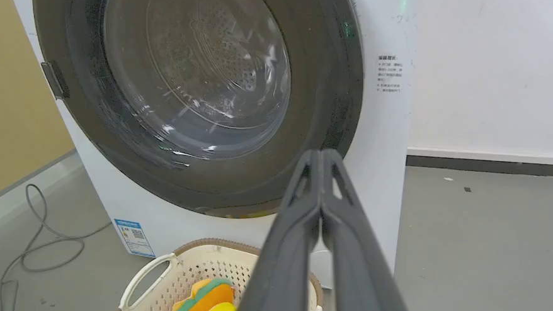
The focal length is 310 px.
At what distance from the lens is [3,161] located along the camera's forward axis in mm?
1021

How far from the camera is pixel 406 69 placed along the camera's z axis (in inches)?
13.78

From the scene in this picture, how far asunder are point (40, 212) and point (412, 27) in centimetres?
119.7

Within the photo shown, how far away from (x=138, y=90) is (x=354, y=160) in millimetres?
379

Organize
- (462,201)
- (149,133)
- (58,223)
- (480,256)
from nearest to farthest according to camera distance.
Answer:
(149,133)
(480,256)
(462,201)
(58,223)

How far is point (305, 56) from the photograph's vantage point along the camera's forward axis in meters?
0.37

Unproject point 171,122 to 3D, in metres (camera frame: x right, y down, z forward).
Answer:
(-0.183, -0.058, 0.561)

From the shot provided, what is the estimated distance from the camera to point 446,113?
834 mm

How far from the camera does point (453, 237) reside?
28.18 inches

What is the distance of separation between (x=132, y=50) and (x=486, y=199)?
91.9cm

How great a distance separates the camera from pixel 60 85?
508mm

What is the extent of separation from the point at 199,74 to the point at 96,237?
65.4cm

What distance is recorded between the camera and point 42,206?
107.9 cm

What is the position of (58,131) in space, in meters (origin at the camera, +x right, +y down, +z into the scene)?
(-0.769, -0.087, 1.161)

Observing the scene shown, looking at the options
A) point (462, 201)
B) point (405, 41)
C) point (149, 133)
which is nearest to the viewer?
point (405, 41)

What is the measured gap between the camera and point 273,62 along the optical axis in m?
0.45

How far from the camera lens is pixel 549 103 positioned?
72.6 centimetres

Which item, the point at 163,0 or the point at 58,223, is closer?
the point at 163,0

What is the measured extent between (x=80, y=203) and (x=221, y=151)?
30.21 inches

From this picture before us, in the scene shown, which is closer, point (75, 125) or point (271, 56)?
point (271, 56)

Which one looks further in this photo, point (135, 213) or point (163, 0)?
point (135, 213)

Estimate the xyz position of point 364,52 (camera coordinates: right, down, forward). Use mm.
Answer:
(106, -125, 357)

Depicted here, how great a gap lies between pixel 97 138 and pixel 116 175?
111mm
